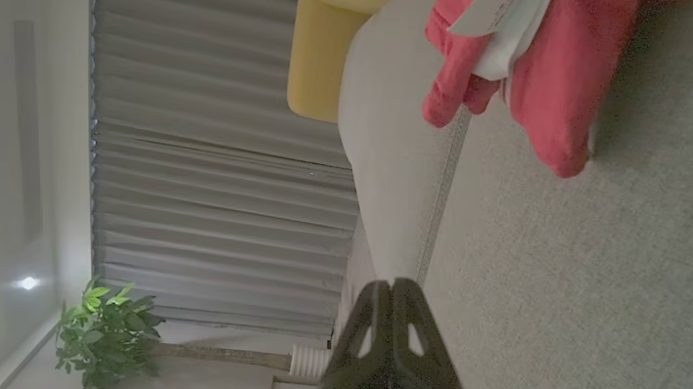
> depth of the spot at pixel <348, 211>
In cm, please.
389.6 centimeters
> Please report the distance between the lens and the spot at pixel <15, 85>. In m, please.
3.244 meters
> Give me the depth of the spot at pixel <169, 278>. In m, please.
4.069 meters
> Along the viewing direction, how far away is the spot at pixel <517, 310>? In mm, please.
230 millimeters
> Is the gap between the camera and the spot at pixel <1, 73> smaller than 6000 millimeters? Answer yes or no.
yes
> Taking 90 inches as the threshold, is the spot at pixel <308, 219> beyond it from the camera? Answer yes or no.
yes
